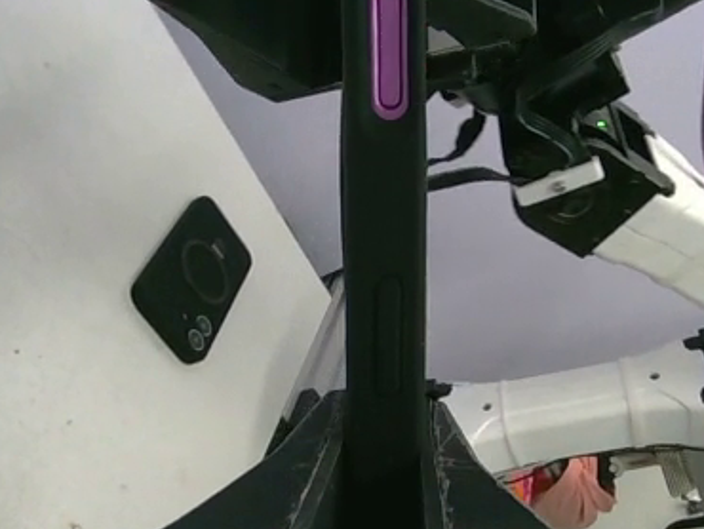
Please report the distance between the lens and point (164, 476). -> 0.492 meters
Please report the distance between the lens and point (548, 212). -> 0.365 meters
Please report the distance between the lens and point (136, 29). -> 0.665 meters
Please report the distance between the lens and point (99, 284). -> 0.510 meters
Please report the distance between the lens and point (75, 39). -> 0.585 meters
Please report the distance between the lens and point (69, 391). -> 0.453 meters
